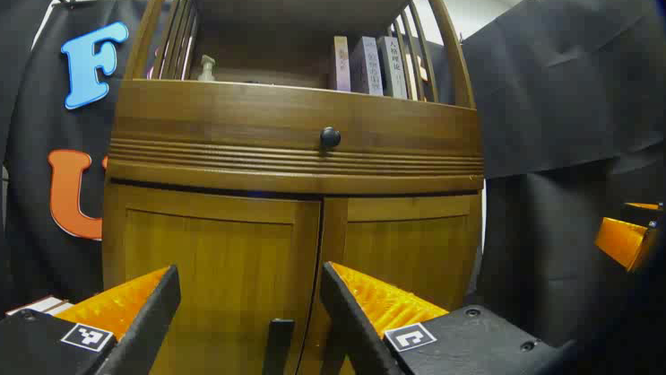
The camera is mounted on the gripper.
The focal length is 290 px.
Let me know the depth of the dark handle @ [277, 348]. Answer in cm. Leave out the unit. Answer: 33.1
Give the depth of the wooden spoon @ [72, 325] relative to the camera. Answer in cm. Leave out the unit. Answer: can't see any wooden spoon
